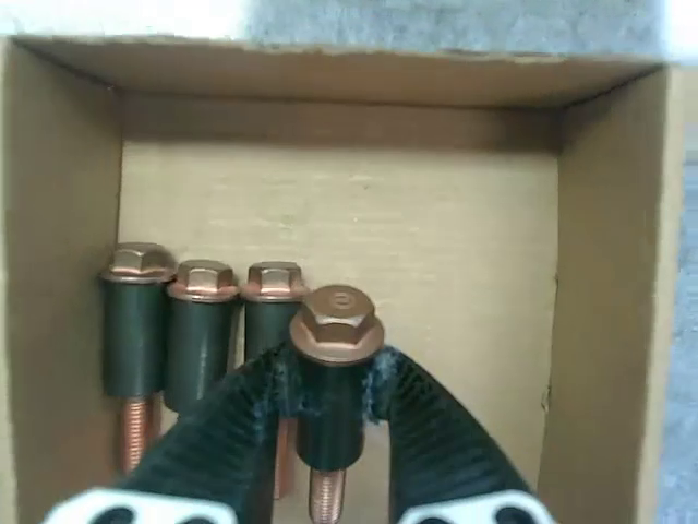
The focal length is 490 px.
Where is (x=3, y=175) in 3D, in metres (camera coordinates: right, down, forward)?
(-0.076, -0.019, 0.105)

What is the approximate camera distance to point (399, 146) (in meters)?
0.166

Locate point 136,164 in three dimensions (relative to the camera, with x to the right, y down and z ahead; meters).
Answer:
(-0.073, -0.032, 0.161)

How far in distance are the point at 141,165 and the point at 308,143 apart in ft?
0.180

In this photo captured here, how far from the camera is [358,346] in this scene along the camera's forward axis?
0.112m

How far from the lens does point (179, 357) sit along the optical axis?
5.96 inches

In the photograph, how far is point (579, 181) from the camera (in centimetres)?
15.4

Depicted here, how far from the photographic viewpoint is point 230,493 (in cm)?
7.9

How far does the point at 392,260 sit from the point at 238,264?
52mm

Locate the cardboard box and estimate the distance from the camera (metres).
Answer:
[611,273], 0.137 metres

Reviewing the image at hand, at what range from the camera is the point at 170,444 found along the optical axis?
8.7 centimetres

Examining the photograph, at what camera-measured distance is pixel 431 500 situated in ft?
0.260

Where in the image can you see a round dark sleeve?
(331, 420)

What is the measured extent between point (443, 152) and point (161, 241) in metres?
0.099

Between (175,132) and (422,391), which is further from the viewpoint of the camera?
(175,132)

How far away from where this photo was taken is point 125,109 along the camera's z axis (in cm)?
15.7

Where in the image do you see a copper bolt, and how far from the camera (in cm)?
(336,320), 11.1 cm

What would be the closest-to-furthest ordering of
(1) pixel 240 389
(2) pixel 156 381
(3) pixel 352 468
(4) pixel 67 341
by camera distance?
(1) pixel 240 389
(4) pixel 67 341
(2) pixel 156 381
(3) pixel 352 468

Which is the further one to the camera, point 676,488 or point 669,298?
point 676,488
